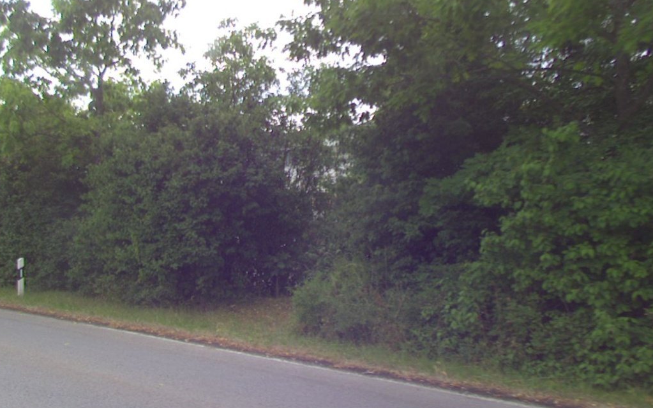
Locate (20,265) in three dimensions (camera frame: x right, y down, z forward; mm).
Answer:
(-7878, 1547, 15653)

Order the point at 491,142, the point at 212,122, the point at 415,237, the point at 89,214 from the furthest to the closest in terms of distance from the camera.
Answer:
the point at 89,214
the point at 212,122
the point at 491,142
the point at 415,237

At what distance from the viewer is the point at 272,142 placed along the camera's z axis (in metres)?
13.8

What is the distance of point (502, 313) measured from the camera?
8.21m

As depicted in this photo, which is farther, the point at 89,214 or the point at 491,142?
the point at 89,214

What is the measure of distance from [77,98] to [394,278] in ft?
35.6

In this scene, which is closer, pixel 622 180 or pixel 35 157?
pixel 622 180

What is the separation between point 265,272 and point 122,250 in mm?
3143

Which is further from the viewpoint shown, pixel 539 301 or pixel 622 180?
pixel 539 301

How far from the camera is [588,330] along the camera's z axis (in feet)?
23.0

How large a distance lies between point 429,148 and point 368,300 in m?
2.50

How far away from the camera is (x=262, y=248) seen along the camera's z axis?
50.5 ft

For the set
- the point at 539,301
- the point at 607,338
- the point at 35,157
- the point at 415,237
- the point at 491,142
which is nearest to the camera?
the point at 607,338

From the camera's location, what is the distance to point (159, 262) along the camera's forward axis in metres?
13.1

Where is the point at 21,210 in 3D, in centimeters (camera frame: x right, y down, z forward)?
(-780, 15, 1555)

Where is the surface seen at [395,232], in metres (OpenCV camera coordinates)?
(0.99, 0.40, 9.51)

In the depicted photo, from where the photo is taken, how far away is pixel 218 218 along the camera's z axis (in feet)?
40.4

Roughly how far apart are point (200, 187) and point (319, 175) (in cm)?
347

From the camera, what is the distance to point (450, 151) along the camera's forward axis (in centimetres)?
982

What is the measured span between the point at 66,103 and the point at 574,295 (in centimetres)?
1384

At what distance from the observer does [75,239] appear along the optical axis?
14781mm

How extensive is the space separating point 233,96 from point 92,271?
560cm

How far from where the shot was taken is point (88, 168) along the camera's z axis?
50.4 ft
